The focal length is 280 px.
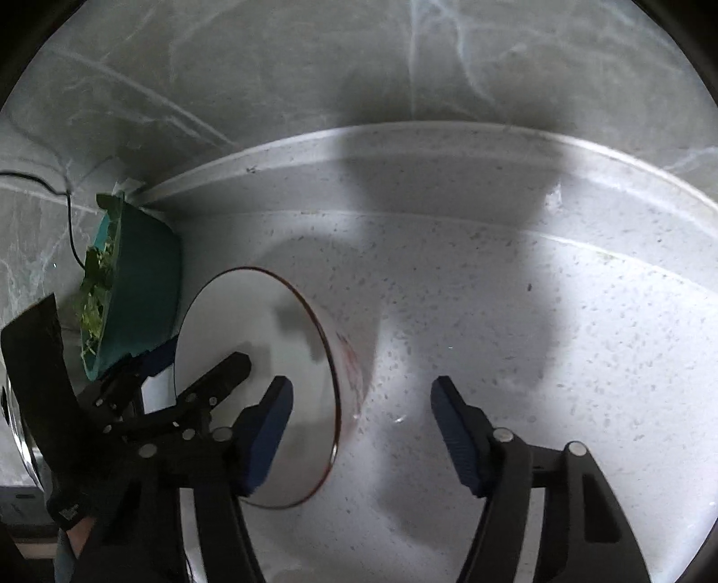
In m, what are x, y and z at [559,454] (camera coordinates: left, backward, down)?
(-0.062, -0.060, 0.045)

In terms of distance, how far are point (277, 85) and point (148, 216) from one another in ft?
0.667

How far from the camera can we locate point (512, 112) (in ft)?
0.245

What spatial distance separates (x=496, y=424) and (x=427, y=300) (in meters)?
0.066

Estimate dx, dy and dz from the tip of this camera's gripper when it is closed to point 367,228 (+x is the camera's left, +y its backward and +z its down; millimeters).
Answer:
(-3, -11, -80)

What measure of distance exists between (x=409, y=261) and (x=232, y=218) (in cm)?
14.6

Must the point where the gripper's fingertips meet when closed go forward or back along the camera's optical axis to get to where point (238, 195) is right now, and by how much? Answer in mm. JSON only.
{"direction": "forward", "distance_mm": 51}

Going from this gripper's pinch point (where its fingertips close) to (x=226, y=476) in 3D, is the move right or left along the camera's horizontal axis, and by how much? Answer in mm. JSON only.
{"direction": "left", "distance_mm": 34}

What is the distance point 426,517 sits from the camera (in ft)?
0.359

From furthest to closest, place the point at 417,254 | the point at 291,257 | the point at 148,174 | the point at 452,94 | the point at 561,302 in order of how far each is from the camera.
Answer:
the point at 148,174 → the point at 291,257 → the point at 417,254 → the point at 561,302 → the point at 452,94

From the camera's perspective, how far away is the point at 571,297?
0.321 feet

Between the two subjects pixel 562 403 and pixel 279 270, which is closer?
pixel 562 403

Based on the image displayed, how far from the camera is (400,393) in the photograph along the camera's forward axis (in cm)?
12.5

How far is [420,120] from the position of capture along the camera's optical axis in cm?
9.8

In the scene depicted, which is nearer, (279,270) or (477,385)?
(477,385)

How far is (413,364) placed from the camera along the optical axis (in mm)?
124

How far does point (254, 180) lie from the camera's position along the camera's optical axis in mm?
158

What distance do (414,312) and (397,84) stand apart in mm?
102

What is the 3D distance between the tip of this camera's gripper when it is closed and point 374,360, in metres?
0.014

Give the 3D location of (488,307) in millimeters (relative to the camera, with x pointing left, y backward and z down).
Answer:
(-57, -113, -2)

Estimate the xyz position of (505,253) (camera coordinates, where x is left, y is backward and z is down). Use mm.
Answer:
(-67, -112, -26)

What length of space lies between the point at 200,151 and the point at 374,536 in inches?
10.83

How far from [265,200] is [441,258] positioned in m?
0.131

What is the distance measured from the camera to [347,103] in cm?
9.7

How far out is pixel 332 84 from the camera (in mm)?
90

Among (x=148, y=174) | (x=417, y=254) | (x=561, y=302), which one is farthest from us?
(x=148, y=174)

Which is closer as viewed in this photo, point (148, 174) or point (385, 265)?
point (385, 265)
